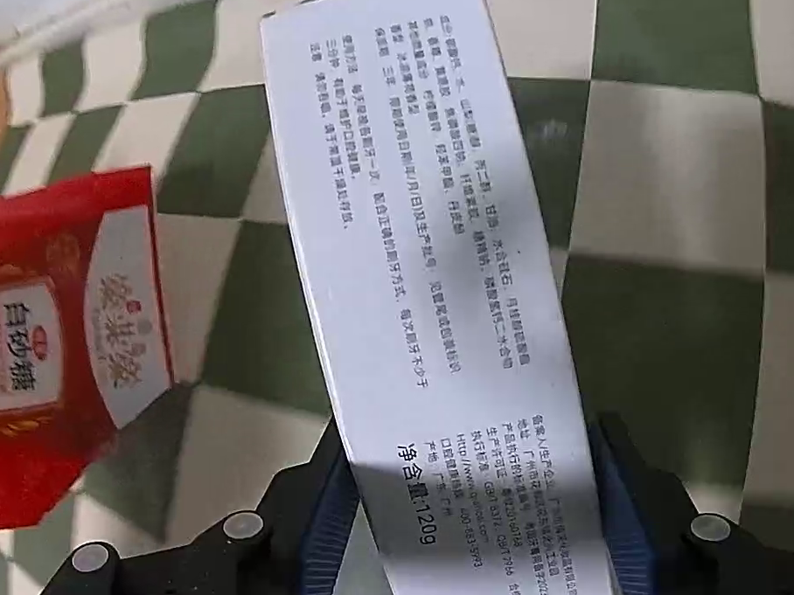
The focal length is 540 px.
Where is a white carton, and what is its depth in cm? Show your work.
Position in the image: (418, 233)
Edge pixels: (335, 415), (571, 360)
Size in the image = √((571 - 335)² + (415 - 360)²) = 242 px
True size ≈ 4.5 cm
Depth = focal length × true size / size in the image = 540 × 4.5 / 242 = 10.0 cm
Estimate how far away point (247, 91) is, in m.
0.264
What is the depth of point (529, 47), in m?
0.228
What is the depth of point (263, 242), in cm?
23.3
